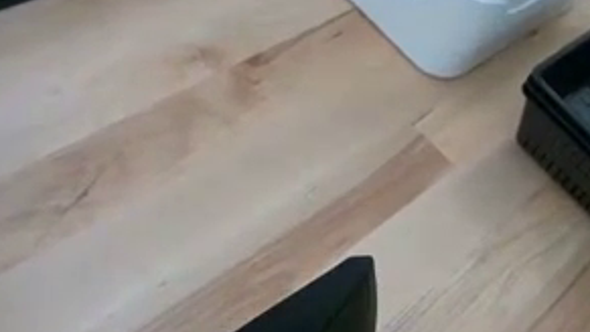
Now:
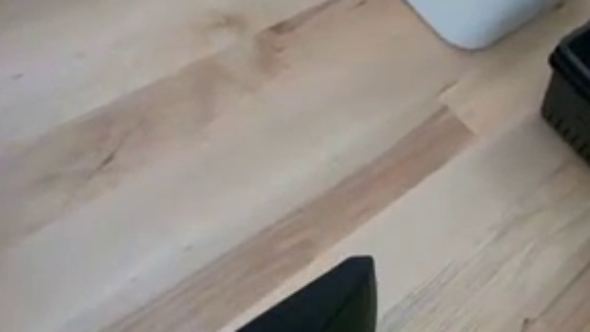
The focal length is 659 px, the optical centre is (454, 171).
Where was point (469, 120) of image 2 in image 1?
[445, 148]
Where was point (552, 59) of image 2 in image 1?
[525, 88]
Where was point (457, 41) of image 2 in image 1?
[432, 70]
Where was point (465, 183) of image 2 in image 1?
[442, 211]
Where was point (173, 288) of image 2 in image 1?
[148, 324]
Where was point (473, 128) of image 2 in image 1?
[449, 156]
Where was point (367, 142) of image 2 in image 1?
[344, 172]
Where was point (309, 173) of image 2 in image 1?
[285, 204]
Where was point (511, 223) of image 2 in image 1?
[489, 250]
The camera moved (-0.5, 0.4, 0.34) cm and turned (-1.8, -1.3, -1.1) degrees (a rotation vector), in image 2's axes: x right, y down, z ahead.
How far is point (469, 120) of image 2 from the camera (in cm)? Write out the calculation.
Same point in image 1: (445, 148)
Lens distortion: small
With the camera's turn undone = (445, 148) rotated by (1.8, 1.3, 1.1) degrees = (461, 127)
Shift in x = 461 - 469 = -8 px, too small to triangulate
Depth ≈ 41.0 cm
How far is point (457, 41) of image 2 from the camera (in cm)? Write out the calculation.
Same point in image 1: (432, 70)
Lens distortion: small
With the camera's turn undone = (432, 70) rotated by (1.8, 1.3, 1.1) degrees = (449, 48)
Shift in x = 449 - 457 = -8 px, too small to triangulate
Depth ≈ 42.8 cm
